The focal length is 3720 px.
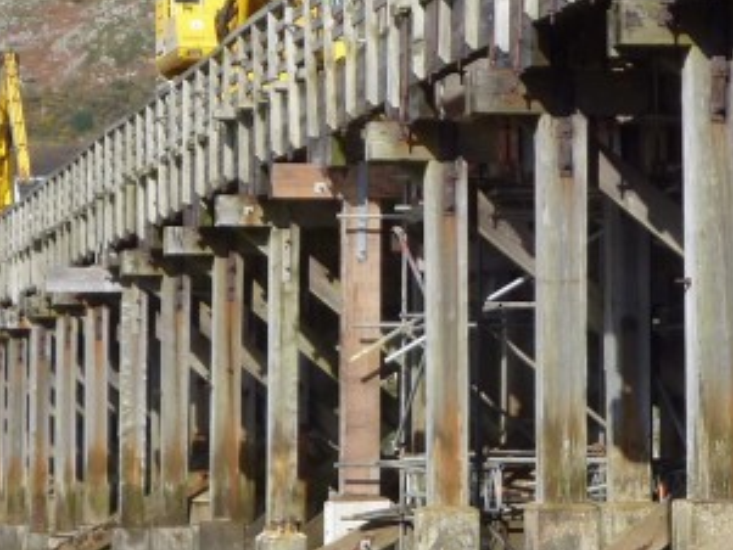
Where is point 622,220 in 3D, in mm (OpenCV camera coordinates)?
(1686, -362, 24506)

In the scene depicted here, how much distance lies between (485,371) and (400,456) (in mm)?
3387

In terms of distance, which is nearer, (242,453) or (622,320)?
(622,320)

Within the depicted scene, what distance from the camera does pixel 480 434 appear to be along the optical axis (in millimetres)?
30529

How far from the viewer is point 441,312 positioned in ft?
83.8

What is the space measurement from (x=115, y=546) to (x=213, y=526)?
259cm

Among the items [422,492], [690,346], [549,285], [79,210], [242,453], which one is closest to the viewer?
[690,346]

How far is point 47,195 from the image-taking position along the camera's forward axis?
165 ft

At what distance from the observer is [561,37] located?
22.9 m

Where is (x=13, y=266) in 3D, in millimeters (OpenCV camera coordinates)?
(-5025, -122, 53375)

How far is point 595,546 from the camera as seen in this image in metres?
22.3

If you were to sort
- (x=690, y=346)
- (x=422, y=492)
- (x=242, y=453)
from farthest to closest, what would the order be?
(x=242, y=453) → (x=422, y=492) → (x=690, y=346)

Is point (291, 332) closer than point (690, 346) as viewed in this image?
No

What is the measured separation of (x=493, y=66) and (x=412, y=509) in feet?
17.9

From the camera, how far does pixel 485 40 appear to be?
78.3 ft

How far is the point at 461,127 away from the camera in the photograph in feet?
84.3

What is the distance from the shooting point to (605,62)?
74.9 feet

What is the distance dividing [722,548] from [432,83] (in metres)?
7.39

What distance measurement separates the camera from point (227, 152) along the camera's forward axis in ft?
113

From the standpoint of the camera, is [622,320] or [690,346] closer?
[690,346]

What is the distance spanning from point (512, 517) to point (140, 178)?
14.0m

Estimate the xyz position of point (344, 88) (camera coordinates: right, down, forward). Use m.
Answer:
(-0.17, -1.45, 29.00)

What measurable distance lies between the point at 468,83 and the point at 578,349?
183 cm
